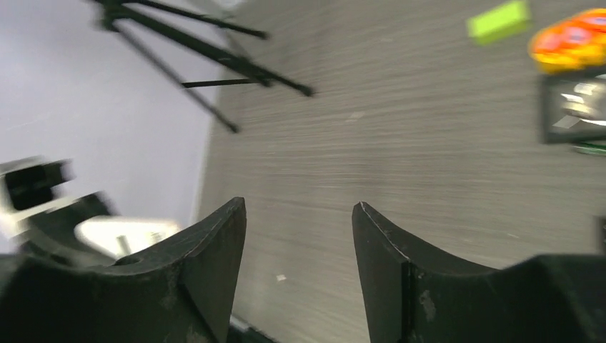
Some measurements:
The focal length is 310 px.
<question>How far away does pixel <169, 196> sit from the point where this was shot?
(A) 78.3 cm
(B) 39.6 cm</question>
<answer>A</answer>
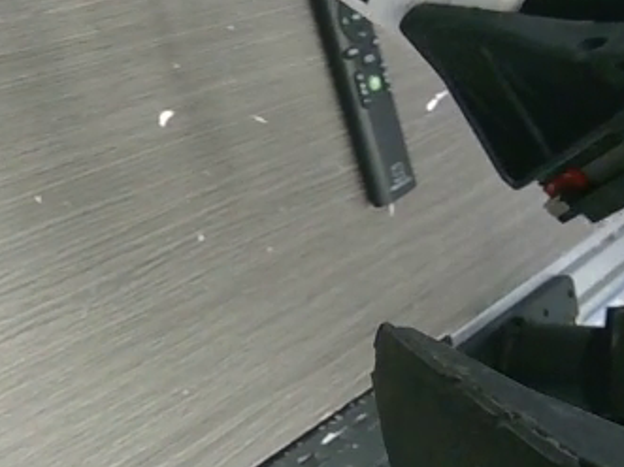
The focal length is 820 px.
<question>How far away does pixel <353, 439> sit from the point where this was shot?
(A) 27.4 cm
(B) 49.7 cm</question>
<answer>B</answer>
